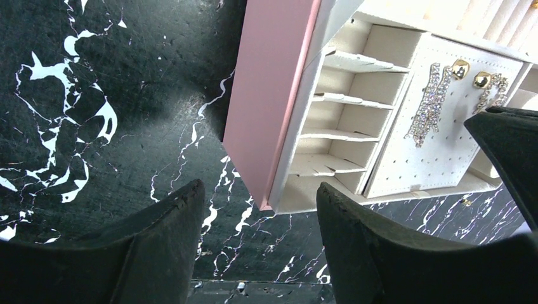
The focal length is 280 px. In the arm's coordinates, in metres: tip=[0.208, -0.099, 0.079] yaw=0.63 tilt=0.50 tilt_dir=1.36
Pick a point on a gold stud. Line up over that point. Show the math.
Gold stud: pixel (483, 78)
Where the gripper would land: (259, 187)
Gap right in the picture ≈ 0.147 m
Gap up in the picture ≈ 0.047 m
Picture right, in the arm's axes = (cos(yaw), sin(yaw)) = (cos(0.63), sin(0.63)) = (0.808, 0.589)
Picture up, in the arm's axes = (-sin(yaw), cos(yaw)) = (-0.589, 0.808)
Move = gap right × picture right + gap up × picture up = 0.147 × (0.808, 0.589) + 0.047 × (-0.589, 0.808) = (0.091, 0.125) m
New position = tip + move = (0.208, -0.099) + (0.091, 0.125) = (0.299, 0.026) m
Distance to move = √(0.091² + 0.125²) = 0.155 m
Lined up already (within 0.02 m)? 0.155 ≥ 0.02, so no
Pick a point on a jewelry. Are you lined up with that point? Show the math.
Jewelry: pixel (428, 112)
Where the gripper would land: (259, 187)
Gap right in the picture ≈ 0.103 m
Gap up in the picture ≈ 0.031 m
Picture right, in the arm's axes = (cos(yaw), sin(yaw)) = (cos(0.63), sin(0.63)) = (0.808, 0.589)
Picture up, in the arm's axes = (-sin(yaw), cos(yaw)) = (-0.589, 0.808)
Move = gap right × picture right + gap up × picture up = 0.103 × (0.808, 0.589) + 0.031 × (-0.589, 0.808) = (0.065, 0.086) m
New position = tip + move = (0.208, -0.099) + (0.065, 0.086) = (0.273, -0.013) m
Distance to move = √(0.065² + 0.086²) = 0.108 m
Lined up (within 0.02 m)? 0.108 ≥ 0.02, so no
